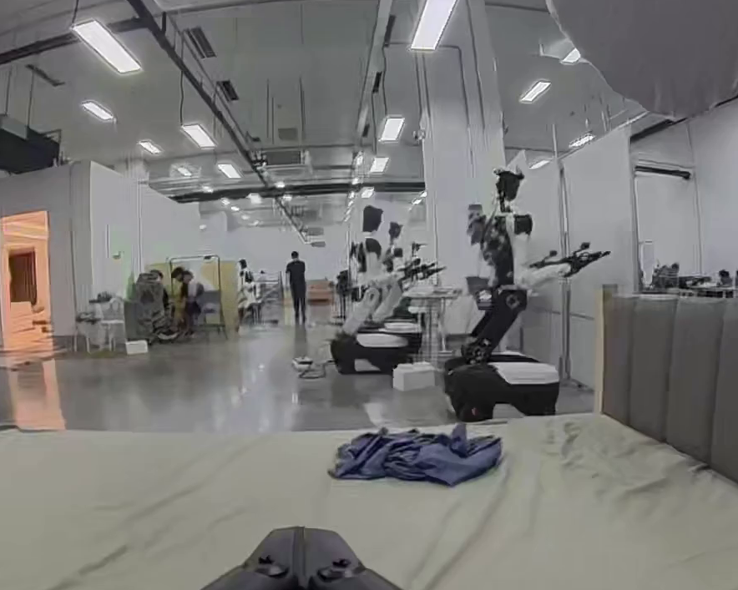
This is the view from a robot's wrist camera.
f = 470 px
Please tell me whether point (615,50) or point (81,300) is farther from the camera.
point (81,300)

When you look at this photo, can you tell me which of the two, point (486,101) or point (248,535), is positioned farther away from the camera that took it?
point (486,101)

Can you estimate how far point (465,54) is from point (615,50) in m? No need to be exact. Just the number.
5.8

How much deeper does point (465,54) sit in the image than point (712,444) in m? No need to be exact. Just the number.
5.5

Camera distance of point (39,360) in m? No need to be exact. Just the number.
5.3

